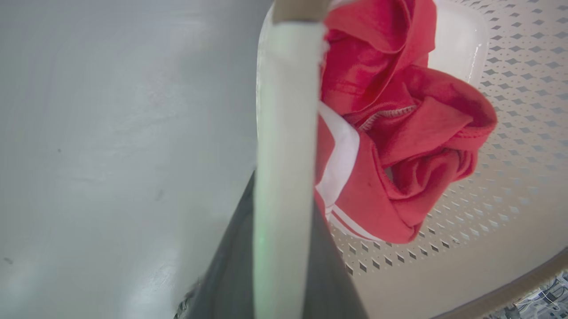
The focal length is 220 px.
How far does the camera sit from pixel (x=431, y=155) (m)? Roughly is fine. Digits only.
0.15
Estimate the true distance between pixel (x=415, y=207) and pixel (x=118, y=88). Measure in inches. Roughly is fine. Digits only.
11
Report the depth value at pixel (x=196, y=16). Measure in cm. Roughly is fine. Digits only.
20
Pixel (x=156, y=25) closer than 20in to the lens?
yes
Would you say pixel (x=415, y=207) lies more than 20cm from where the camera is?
no
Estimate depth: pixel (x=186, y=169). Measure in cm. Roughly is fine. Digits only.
27
